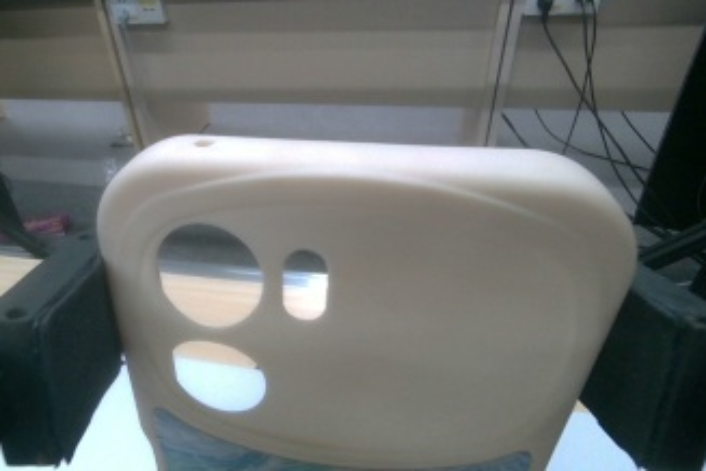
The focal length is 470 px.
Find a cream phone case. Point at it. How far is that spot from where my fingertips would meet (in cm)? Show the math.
Where the fingertips would meet: at (321, 239), depth: about 11.2 cm
Cream phone case: at (368, 310), depth: about 7.3 cm
Forward = object depth - fingertip depth = 7.3 - 11.2 = -3.9 cm
Right of the fingertips: about 0.4 cm
Down from the fingertips: about 0.9 cm
Total distance = sqrt(forward^2 + right^2 + down^2) = sqrt((-3.9)^2 + 0.4^2 + 0.9^2) = 4.0 cm
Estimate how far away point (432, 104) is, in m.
1.46
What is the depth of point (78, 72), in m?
1.64
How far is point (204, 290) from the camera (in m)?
0.40
